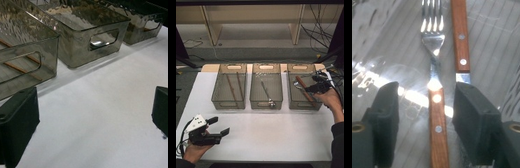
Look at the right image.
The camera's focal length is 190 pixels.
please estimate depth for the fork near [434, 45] The fork near [434, 45] sits about 20.4 centimeters away.
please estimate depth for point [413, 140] Point [413, 140] sits about 17.3 centimeters away.
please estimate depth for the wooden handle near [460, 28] The wooden handle near [460, 28] sits about 19.9 centimeters away.
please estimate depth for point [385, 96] Point [385, 96] sits about 8.5 centimeters away.
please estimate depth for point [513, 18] Point [513, 18] sits about 22.3 centimeters away.
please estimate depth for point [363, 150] Point [363, 150] sits about 5.6 centimeters away.
